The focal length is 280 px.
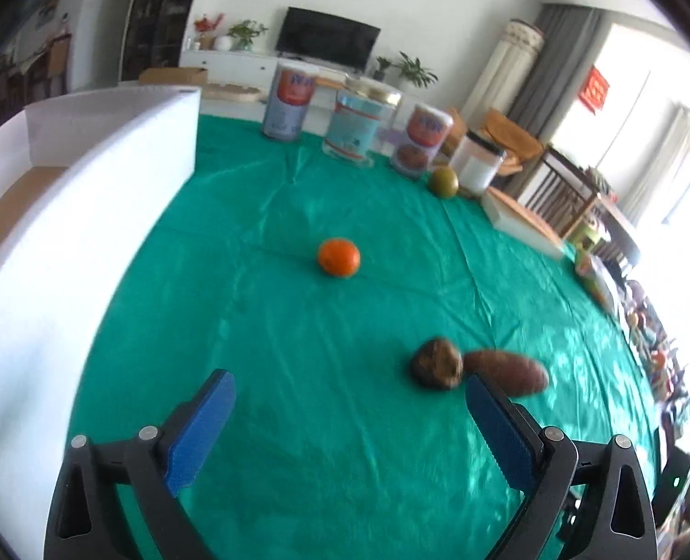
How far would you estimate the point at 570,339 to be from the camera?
1.008 feet

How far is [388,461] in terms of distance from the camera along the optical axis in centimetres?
15.0

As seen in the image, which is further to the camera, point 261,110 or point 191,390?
point 261,110

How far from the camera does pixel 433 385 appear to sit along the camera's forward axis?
0.603 feet

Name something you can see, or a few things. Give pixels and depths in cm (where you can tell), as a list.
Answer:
- green round fruit [443, 182]: 40.7 cm
- white box [66, 207]
- dark wrinkled fruit [436, 363]: 18.5 cm
- reddish sweet potato [507, 372]: 19.2 cm

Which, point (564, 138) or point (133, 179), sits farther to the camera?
point (564, 138)

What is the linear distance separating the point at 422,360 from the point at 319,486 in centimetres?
10.9

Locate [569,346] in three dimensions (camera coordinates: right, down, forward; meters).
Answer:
(0.311, 0.089, 0.296)

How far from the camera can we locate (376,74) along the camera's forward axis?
2135 millimetres

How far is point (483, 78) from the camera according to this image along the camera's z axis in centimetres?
194.9

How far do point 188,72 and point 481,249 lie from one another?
2633 mm

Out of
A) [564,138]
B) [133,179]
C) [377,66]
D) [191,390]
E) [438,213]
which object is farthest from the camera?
[377,66]

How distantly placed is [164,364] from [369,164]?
0.376m

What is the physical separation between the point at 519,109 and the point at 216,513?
2993 mm

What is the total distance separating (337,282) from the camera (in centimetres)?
23.6

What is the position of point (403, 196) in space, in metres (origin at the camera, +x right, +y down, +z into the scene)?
(0.082, -0.118, 0.384)

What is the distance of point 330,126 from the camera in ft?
1.227

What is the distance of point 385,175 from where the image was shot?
41.5cm
